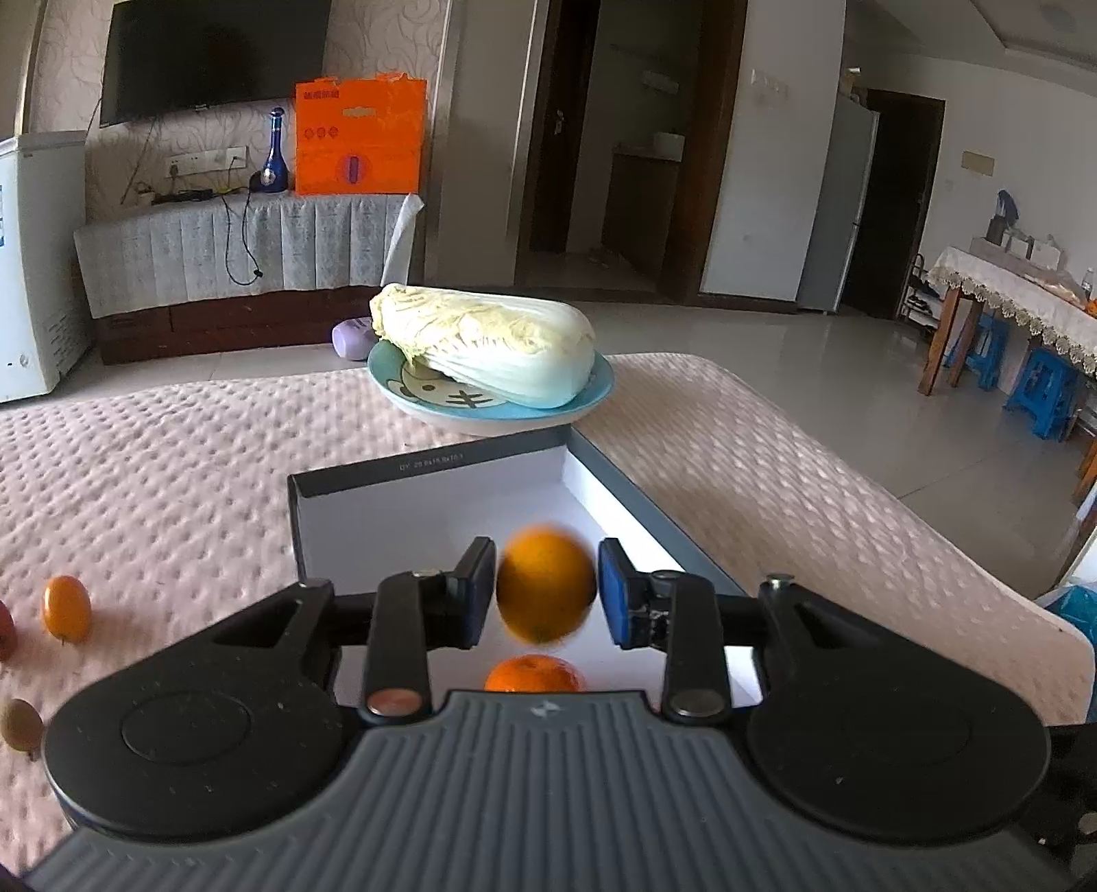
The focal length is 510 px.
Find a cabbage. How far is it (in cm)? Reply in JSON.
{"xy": [487, 344], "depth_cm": 38.2}
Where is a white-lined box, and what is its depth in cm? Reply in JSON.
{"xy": [426, 512], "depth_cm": 28.5}
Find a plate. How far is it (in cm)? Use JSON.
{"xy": [590, 405], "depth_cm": 37.6}
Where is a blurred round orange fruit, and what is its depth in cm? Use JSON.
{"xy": [547, 585], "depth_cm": 12.8}
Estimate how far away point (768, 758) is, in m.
0.048
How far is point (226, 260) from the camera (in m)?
1.277
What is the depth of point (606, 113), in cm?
299.8
